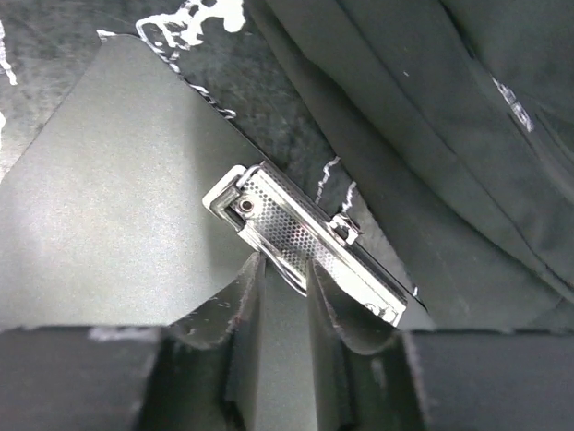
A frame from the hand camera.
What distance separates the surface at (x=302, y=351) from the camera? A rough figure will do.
17 centimetres

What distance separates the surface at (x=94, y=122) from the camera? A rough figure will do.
13 centimetres

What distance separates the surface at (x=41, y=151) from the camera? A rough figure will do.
13 centimetres

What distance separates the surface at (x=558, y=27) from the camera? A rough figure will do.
12 centimetres

